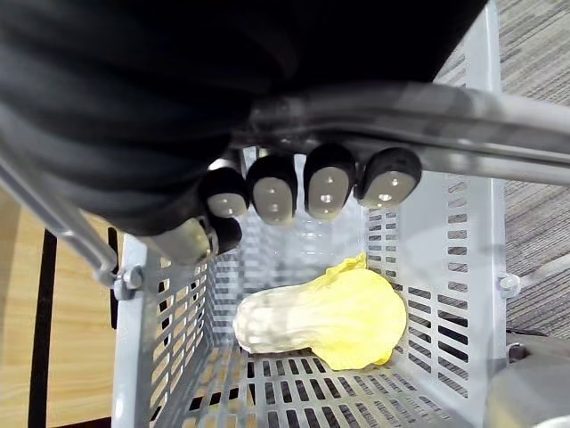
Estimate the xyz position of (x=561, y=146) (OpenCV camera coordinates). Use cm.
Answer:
(8.5, -2.3, 7.9)

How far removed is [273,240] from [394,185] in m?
0.28

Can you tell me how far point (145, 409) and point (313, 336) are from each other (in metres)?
0.18

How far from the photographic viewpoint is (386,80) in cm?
6.5

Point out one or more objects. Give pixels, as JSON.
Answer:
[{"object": "pale yellow cabbage", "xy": [329, 316]}]

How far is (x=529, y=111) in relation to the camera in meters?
0.07

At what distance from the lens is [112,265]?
0.379 feet

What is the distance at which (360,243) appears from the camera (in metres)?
0.36

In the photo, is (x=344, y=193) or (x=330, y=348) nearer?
(x=344, y=193)

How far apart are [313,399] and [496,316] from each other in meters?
0.16

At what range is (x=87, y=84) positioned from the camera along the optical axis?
1.70 inches

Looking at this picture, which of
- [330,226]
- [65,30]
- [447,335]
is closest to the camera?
[65,30]

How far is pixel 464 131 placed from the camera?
76 millimetres

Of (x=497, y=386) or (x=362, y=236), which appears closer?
(x=497, y=386)

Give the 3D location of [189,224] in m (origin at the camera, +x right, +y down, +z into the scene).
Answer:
(-0.028, 0.000, 0.086)

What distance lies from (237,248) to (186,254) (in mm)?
256

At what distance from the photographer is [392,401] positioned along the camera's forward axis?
0.770 ft

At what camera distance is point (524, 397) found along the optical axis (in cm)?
14.3
